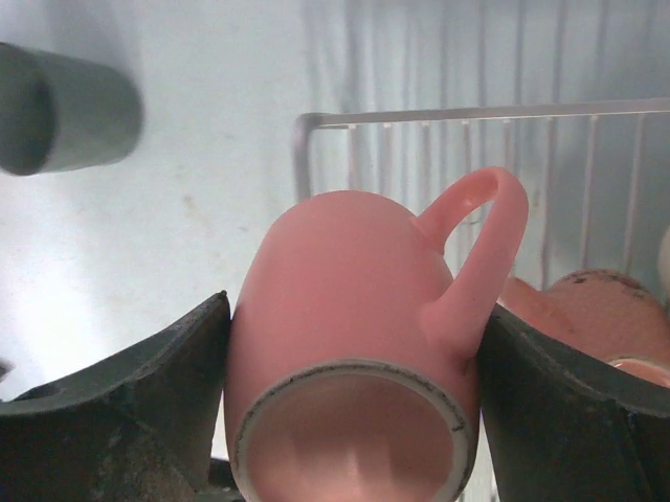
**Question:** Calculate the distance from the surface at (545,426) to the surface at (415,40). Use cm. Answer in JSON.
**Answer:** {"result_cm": 28.2}

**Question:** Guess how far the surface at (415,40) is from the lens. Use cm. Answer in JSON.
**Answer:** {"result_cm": 30.3}

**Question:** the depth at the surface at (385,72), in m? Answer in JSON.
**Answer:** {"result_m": 0.315}

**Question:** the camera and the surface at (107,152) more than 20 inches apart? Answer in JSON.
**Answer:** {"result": false}

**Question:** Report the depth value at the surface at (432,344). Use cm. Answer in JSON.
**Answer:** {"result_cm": 10.5}

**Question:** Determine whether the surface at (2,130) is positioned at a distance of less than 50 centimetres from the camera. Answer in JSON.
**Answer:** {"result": true}

